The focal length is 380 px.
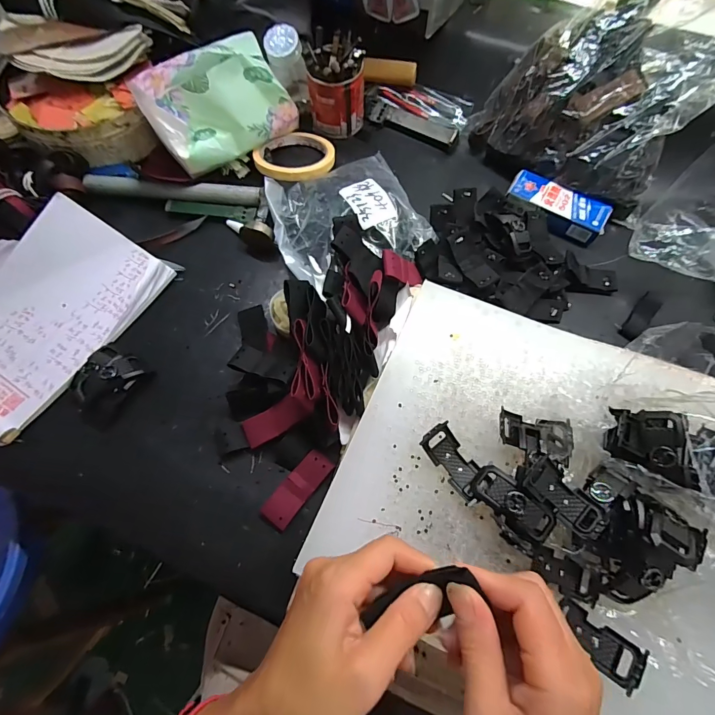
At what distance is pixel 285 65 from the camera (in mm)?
437

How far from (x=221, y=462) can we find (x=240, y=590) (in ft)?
0.332

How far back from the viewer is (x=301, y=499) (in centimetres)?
31.9

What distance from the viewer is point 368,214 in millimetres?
381

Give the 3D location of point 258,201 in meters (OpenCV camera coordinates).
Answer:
(-0.108, -0.172, 0.422)

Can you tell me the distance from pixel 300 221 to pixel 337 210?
0.147 feet

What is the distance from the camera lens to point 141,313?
1.287ft

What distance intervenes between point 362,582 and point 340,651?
0.100 ft

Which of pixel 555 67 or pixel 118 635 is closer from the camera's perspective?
pixel 555 67

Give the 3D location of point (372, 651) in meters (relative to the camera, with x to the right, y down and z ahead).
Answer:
(0.007, 0.140, 0.183)

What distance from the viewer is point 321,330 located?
1.046ft

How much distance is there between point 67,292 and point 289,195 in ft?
0.805

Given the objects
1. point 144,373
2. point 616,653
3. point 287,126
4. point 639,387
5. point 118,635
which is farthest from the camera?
point 118,635

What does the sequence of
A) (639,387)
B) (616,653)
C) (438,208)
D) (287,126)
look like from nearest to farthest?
(616,653) < (639,387) < (438,208) < (287,126)

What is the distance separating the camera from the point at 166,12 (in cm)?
42.2

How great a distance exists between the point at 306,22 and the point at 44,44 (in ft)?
0.939

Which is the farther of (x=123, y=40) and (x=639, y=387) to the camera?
(x=123, y=40)

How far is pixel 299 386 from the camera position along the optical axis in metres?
0.301

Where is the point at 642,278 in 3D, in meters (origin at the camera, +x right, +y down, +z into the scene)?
(0.297, -0.082, 0.400)

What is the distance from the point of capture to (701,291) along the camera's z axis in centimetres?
39.8

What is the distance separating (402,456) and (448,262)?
0.202 metres

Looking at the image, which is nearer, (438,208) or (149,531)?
(149,531)

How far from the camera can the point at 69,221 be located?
14.92 inches
